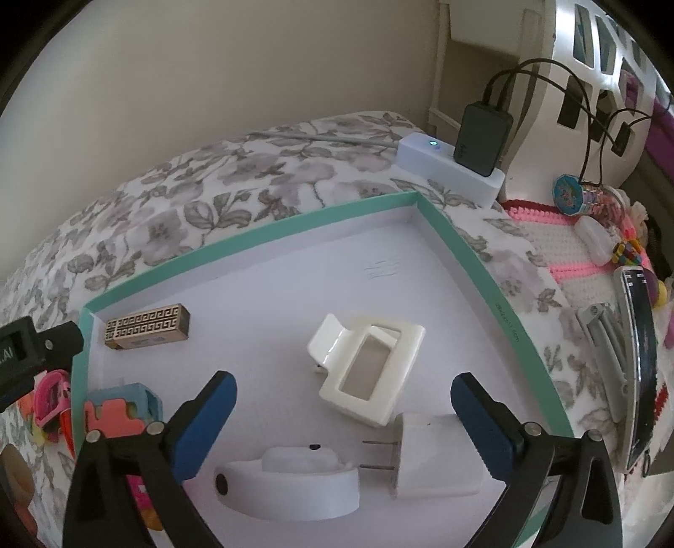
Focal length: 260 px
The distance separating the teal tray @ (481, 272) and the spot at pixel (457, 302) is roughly 2.8 centimetres.
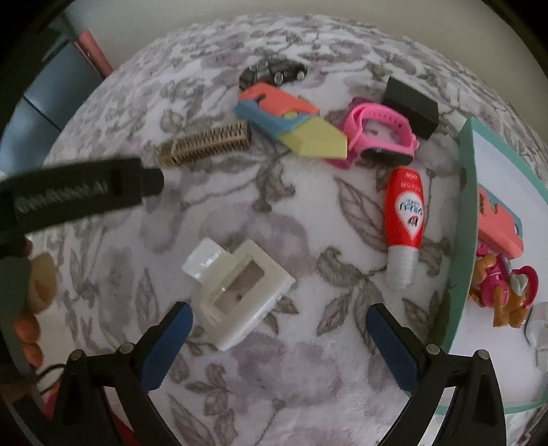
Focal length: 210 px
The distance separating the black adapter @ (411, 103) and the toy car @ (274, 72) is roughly 12.6 centimetres.
